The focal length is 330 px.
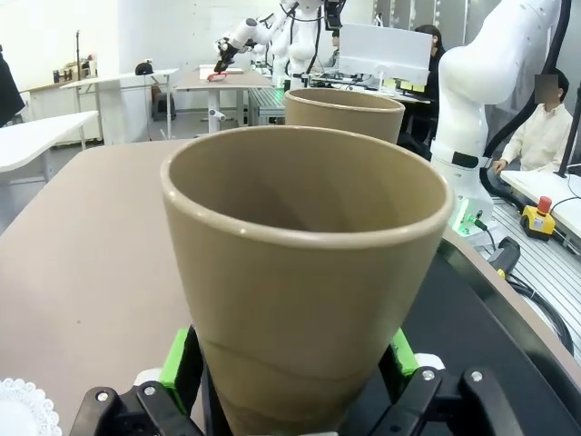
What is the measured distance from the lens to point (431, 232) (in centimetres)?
6.8

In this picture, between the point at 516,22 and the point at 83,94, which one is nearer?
the point at 516,22

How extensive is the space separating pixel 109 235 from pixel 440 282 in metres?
0.353

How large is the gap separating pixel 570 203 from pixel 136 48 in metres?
4.183

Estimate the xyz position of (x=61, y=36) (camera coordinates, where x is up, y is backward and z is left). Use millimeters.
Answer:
(2236, -2863, 2765)

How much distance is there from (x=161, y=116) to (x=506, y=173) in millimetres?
4429

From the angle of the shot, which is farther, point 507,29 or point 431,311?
point 507,29

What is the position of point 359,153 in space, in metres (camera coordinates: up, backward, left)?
(0.026, -0.124, -0.027)

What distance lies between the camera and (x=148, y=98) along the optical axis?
12.541 feet

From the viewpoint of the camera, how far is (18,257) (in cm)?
28.0

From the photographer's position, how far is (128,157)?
1.810ft

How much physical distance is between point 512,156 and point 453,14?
2278 millimetres

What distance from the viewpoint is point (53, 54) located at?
9.619 feet

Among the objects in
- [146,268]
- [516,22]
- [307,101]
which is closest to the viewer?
[307,101]

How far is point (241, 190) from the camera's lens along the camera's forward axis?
12.4 cm

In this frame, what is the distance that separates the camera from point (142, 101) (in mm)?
3595

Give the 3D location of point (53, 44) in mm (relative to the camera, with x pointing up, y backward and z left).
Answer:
(2148, -2866, 2880)

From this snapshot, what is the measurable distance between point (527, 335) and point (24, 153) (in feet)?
3.296

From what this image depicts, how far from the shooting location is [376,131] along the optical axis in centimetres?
19.7

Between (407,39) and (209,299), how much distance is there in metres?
2.198

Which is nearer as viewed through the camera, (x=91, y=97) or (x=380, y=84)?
(x=380, y=84)

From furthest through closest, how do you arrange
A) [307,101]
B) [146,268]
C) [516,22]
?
[516,22], [146,268], [307,101]

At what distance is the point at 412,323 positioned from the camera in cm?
24.8
